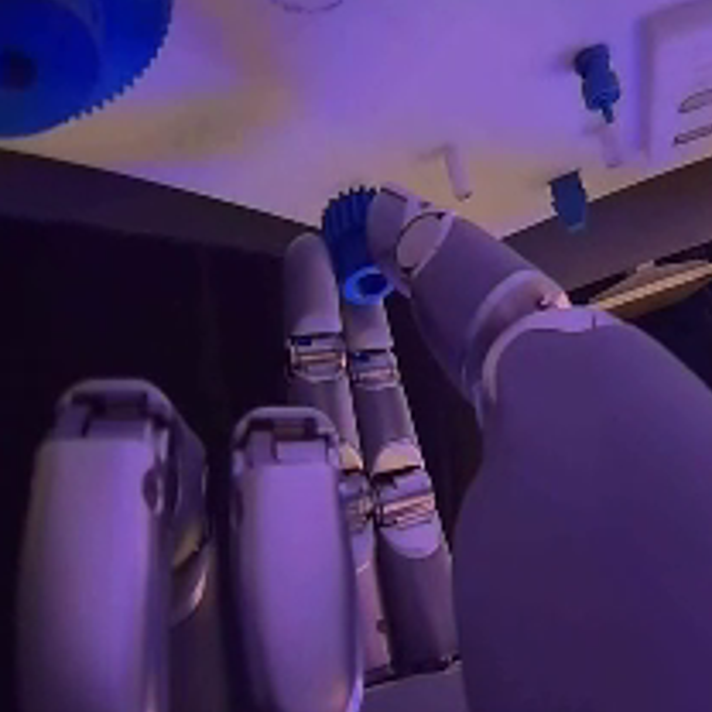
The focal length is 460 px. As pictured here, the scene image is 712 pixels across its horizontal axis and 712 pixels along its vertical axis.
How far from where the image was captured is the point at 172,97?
0.391 ft

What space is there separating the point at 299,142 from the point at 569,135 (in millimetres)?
121

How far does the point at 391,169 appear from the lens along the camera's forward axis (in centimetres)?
19.1

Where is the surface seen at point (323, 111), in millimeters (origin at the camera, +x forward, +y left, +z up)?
(144, 12, 63)

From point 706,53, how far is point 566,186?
10.8 cm

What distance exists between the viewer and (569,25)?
0.12 metres

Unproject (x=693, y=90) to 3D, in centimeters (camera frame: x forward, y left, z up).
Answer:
(14.3, -13.1, 9.2)

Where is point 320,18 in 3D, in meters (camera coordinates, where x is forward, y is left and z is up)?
(0.108, 0.012, 0.068)

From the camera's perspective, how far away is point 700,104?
15.3cm

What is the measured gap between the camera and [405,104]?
15.0 cm

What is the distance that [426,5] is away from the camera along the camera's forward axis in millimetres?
109

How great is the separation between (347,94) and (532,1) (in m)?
0.06

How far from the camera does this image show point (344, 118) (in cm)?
15.0

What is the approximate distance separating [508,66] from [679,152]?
138 mm

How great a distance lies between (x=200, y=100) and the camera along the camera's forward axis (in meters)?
0.12

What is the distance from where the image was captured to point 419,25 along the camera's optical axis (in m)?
0.12

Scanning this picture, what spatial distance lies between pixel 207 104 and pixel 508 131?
0.12 metres
